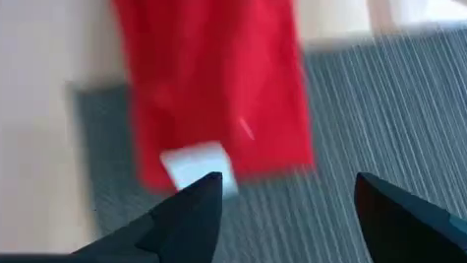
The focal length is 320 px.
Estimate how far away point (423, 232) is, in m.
0.068
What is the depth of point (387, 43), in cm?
29.6
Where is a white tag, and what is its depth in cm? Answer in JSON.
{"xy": [203, 159], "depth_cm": 20.9}
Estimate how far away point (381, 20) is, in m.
0.303
